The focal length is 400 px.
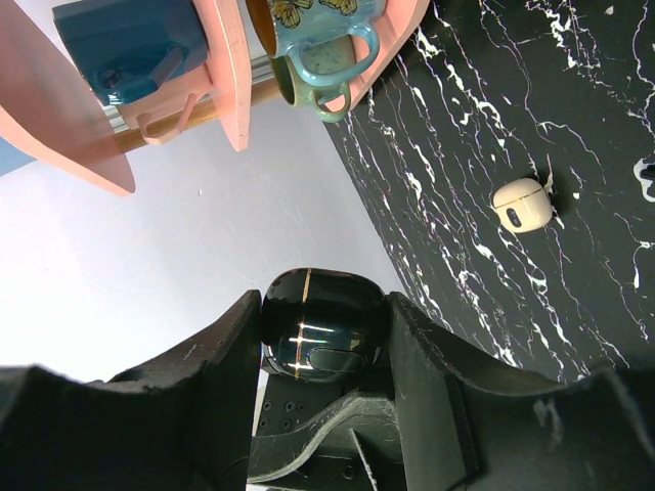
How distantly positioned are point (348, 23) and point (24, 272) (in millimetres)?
711

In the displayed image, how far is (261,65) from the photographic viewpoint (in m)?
0.814

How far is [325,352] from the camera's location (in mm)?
132

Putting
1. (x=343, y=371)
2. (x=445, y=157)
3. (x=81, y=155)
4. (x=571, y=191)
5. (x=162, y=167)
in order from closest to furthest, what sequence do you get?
(x=343, y=371)
(x=571, y=191)
(x=81, y=155)
(x=445, y=157)
(x=162, y=167)

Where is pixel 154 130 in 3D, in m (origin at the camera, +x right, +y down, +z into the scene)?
(-0.207, -0.139, 0.465)

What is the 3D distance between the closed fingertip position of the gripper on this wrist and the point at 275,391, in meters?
0.111

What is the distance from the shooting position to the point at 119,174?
0.499 metres

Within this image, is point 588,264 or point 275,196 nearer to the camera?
point 588,264

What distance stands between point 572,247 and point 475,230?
0.432 ft

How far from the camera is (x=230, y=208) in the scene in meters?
0.782

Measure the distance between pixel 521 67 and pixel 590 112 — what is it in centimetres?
6.5

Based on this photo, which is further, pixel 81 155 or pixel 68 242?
pixel 68 242

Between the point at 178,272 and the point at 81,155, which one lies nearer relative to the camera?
the point at 81,155

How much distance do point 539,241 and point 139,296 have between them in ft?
2.187

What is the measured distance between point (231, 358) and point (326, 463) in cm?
13.1

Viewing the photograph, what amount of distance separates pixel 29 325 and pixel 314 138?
631 millimetres

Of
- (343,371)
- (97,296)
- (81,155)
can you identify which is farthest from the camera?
(97,296)

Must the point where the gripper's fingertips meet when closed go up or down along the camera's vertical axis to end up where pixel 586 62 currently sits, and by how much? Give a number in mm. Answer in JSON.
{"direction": "up", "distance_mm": 139}

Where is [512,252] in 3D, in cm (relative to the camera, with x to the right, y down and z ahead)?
(18.5, 0.2, 40.9)

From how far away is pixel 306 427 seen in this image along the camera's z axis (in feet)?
0.580

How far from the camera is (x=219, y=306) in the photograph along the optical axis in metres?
0.755

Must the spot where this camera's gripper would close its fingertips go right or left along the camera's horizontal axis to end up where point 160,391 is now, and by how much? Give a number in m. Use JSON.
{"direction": "left", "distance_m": 0.023}

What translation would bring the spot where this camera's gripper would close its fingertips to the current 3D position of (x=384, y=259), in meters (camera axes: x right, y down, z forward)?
(0.108, 0.000, 0.661)

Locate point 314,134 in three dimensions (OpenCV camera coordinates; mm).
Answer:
(-35, -237, 825)

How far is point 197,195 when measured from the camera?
2.545ft

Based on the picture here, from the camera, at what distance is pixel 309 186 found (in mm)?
810

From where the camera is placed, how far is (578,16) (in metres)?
0.246
